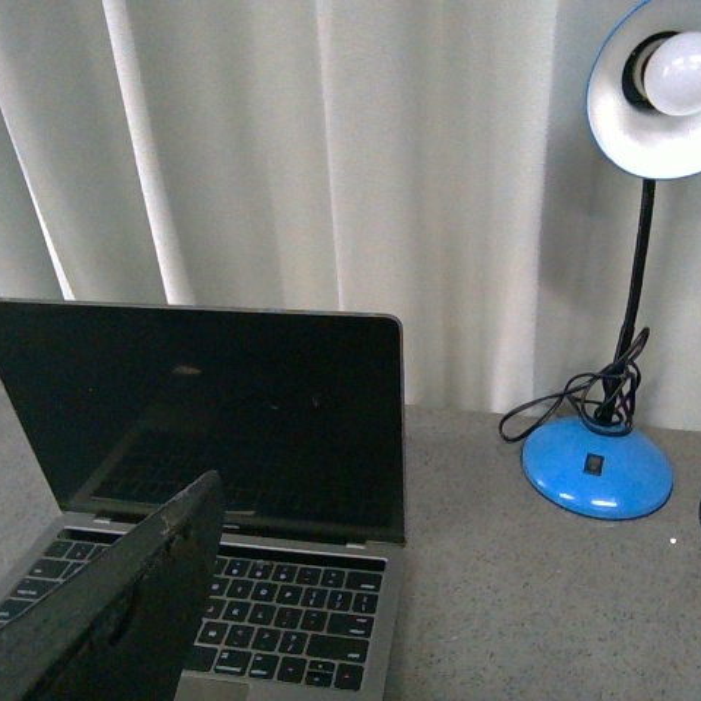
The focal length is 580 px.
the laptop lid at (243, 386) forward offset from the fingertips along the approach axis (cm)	25.2
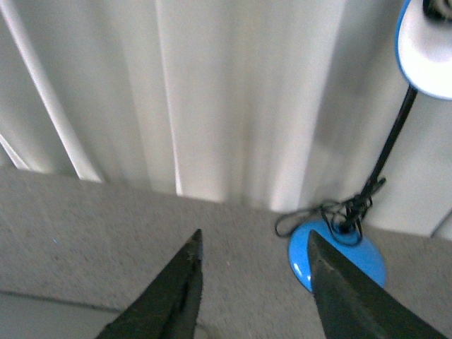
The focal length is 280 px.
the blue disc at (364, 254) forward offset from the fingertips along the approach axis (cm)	21.1
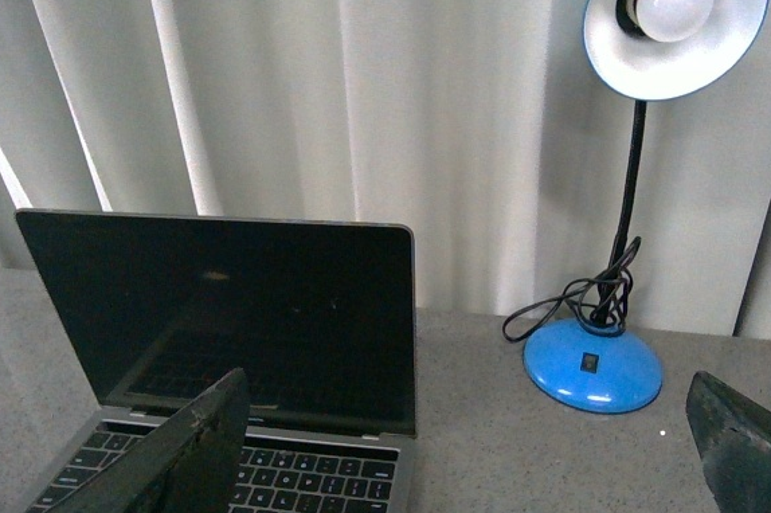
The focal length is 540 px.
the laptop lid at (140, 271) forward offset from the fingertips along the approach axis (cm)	26.4
